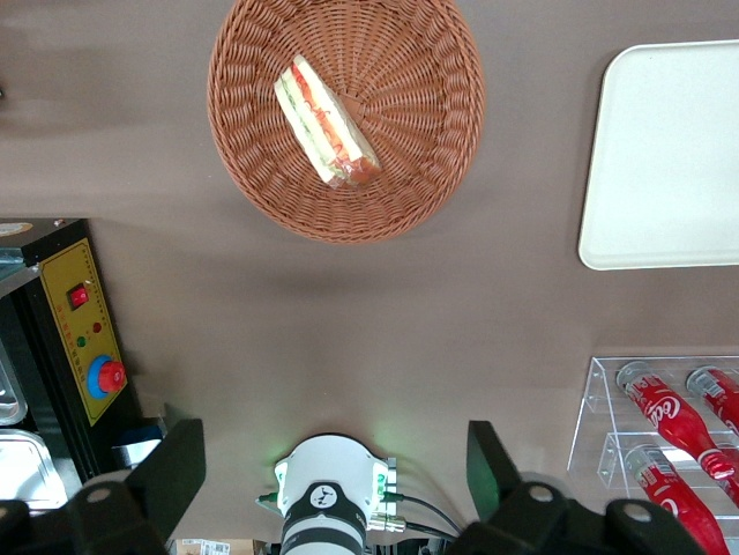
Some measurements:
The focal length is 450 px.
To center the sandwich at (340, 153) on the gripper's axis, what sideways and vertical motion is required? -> 2 cm left and 13 cm up
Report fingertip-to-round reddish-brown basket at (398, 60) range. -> approx. 44 cm
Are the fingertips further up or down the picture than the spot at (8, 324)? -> down
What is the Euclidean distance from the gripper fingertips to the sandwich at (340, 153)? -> approx. 32 cm
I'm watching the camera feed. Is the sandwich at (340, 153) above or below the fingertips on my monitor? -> above
